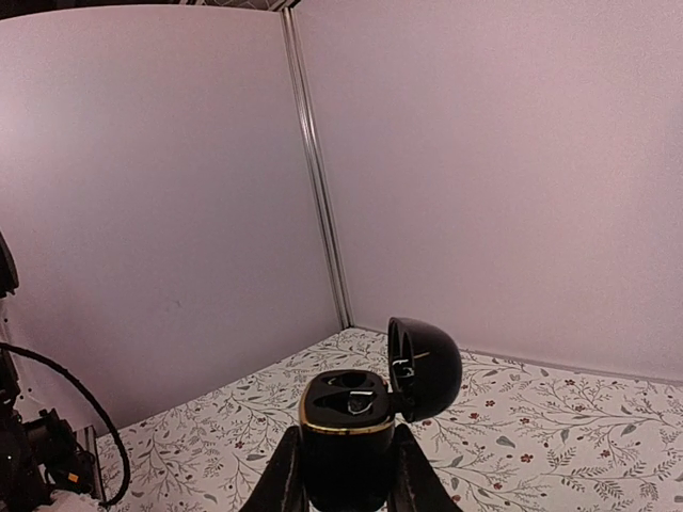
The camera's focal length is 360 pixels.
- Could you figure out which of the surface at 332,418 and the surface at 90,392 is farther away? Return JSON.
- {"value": "surface at 90,392"}
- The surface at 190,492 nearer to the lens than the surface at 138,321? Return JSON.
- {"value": true}
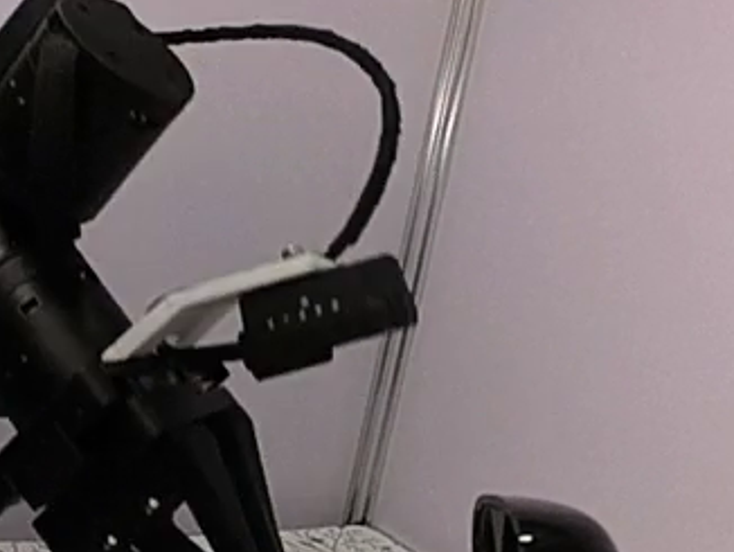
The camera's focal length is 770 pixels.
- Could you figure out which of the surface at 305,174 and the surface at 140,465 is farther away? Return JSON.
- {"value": "surface at 305,174"}
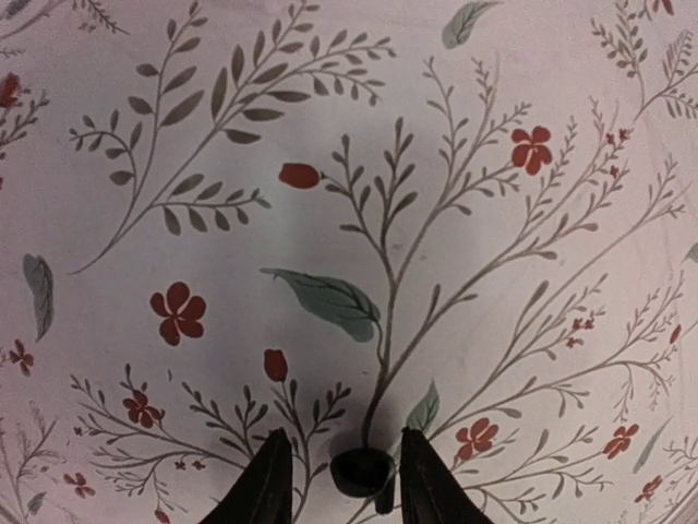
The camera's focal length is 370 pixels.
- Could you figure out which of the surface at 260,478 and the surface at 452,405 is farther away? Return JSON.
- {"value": "surface at 452,405"}
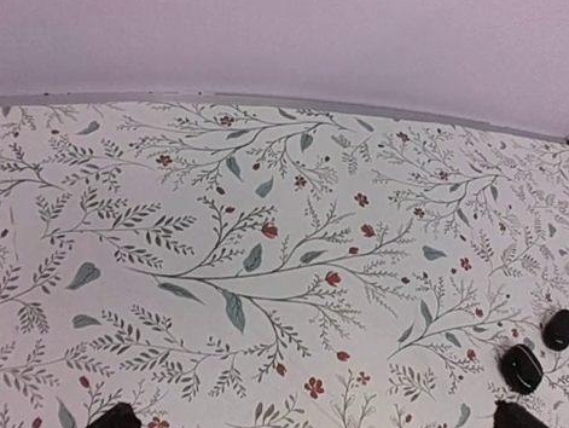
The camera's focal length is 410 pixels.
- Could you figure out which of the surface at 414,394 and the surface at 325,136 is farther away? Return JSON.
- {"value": "surface at 325,136"}
